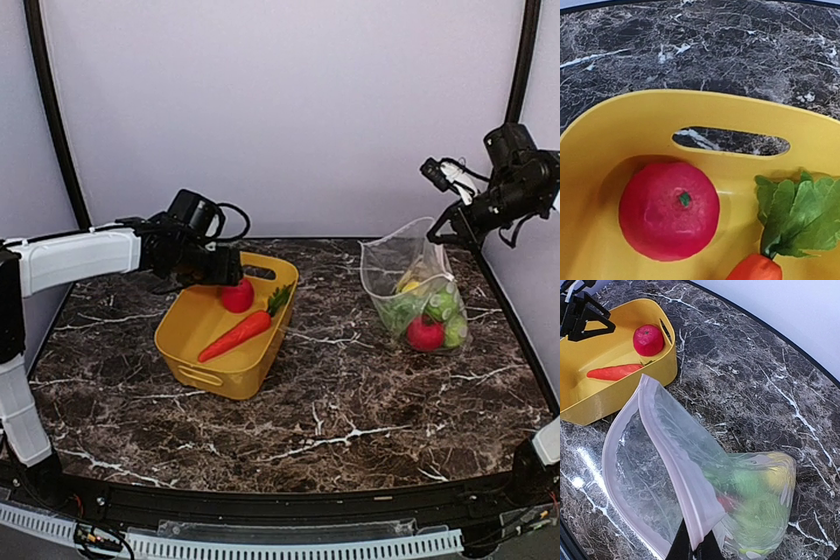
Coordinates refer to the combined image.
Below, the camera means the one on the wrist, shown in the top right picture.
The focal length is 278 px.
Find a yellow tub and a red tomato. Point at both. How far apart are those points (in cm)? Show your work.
Yellow tub: at (566, 239), depth: about 15.0 cm
Red tomato: at (669, 210), depth: about 17.0 cm
Offset in the image plane: about 6.3 cm
Depth offset = 17.0 - 15.0 = 2.0 cm
Total distance = sqrt(offset in the image plane^2 + depth offset^2) = sqrt(6.3^2 + 2.0^2) = 6.6 cm
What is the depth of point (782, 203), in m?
0.211
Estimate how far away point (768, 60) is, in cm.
31.1
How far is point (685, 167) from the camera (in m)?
0.186
